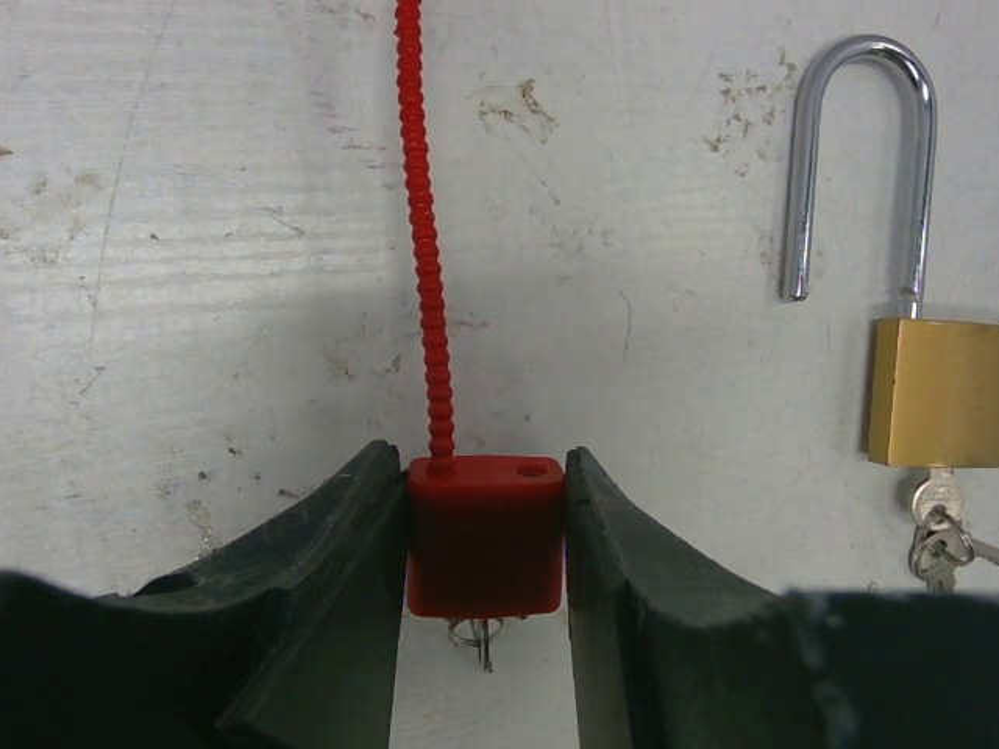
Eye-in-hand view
Prompt: Straight-line distance, gripper fingertips to the brass padlock at (954, 367)?
Options: 0.05 m | 0.09 m | 0.27 m | 0.15 m
Response: 0.15 m

